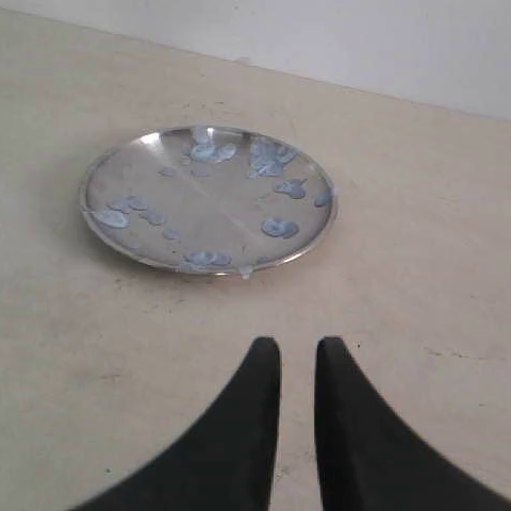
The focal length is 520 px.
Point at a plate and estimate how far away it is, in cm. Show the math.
Location: (197, 202)
Opposite edges: (81, 190), (335, 210)
Size in pixels = sqrt((335 - 81)^2 + (210 - 190)^2) = 255 px
True size ≈ 20.0 cm
Depth = focal length * true size / size in pixels = 520 * 20.0 / 255 = 40.8 cm
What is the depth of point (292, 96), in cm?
62.9
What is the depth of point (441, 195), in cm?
49.5
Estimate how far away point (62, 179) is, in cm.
44.0
